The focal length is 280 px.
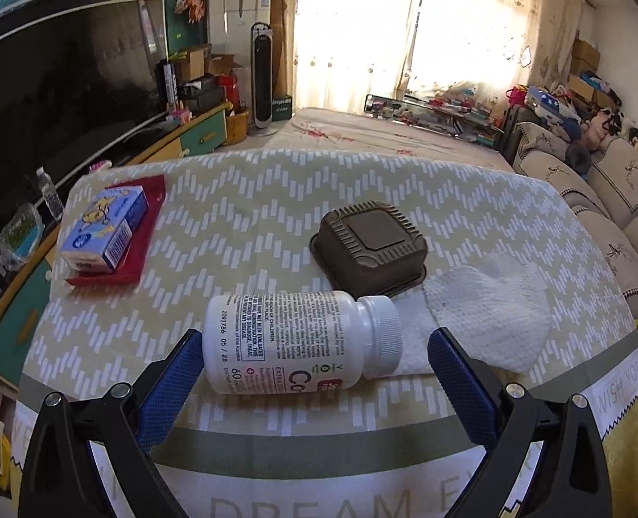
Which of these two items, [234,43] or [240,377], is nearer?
[240,377]

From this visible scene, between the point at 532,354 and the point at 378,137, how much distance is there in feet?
6.093

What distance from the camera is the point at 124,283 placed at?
159mm

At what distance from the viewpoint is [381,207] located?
0.189 meters

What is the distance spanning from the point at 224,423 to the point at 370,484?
0.076 metres

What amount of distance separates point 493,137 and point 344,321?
8.604 feet

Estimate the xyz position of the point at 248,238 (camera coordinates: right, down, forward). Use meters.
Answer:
(-0.051, -0.015, 0.195)

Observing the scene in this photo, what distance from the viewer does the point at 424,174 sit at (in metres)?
0.248

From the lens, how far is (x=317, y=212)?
216 millimetres

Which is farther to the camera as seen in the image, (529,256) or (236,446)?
(529,256)

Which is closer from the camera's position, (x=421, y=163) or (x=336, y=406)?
(x=336, y=406)

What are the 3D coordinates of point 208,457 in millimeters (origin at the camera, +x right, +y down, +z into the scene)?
(-51, 94, 97)

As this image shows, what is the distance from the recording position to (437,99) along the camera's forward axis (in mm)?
2039

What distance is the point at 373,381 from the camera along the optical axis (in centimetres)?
13.3

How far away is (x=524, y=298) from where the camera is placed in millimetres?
161

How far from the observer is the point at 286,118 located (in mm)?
2192

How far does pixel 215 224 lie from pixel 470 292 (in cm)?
19.4
